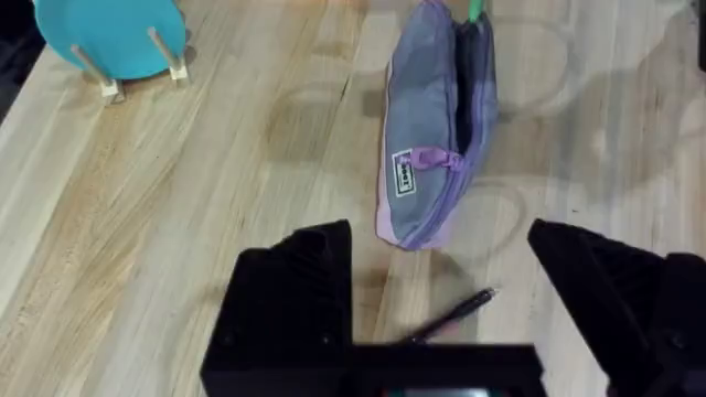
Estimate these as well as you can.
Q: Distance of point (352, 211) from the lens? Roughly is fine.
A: 15 in.
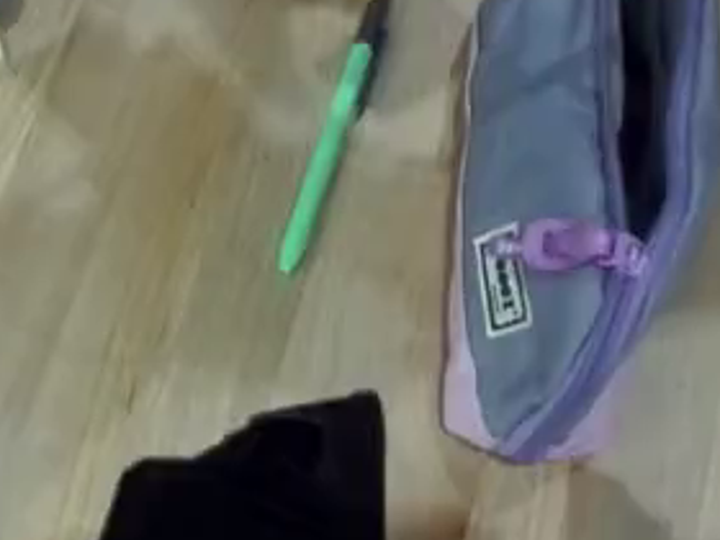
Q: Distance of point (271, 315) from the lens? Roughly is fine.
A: 16 in.
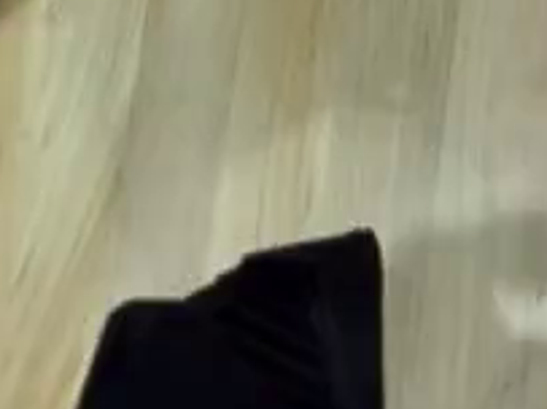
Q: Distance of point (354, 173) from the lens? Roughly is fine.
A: 15 in.
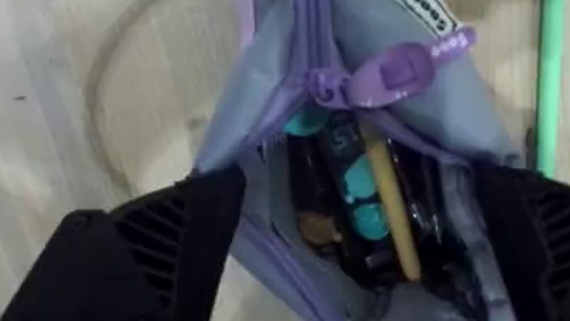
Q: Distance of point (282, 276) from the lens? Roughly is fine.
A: 9 in.
